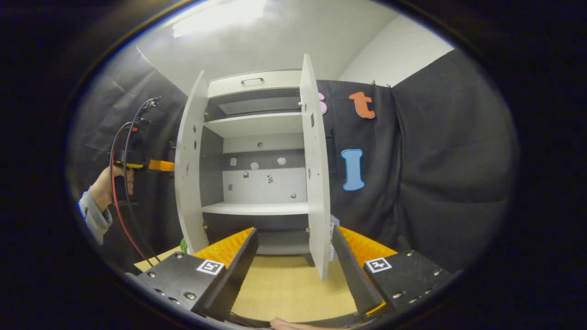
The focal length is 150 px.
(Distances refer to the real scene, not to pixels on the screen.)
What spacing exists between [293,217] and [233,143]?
25.41 inches

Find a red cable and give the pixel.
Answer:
(119, 216)

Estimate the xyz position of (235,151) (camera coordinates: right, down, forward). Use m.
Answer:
(-0.350, -0.119, 0.826)

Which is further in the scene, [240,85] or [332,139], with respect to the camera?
[332,139]

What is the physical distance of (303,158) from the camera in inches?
35.06

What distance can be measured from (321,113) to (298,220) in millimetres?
772

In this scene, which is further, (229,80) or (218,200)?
(218,200)

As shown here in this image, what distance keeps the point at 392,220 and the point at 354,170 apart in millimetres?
627

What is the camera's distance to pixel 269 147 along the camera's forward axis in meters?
0.861

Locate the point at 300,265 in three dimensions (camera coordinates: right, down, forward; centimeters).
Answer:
(3.2, 57.3, 60.9)

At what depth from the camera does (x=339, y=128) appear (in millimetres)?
998

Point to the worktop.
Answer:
[284, 293]

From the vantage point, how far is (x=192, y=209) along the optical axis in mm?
453

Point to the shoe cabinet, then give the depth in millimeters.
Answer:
[257,137], 848 millimeters

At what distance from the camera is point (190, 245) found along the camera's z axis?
14.37 inches

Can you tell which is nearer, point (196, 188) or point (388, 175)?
point (196, 188)

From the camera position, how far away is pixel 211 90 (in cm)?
54.8

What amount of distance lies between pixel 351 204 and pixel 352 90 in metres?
1.070

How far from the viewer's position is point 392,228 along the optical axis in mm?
951

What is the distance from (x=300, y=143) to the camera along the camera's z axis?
890 millimetres
